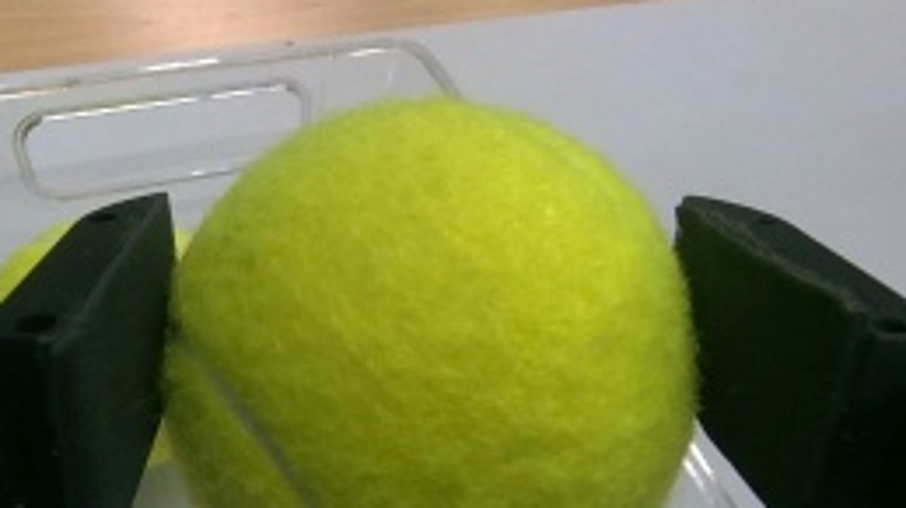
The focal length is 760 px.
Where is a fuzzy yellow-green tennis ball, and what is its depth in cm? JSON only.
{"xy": [428, 366], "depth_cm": 8.1}
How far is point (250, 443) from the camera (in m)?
0.09
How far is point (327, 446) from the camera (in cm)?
8.4
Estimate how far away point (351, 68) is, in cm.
23.2
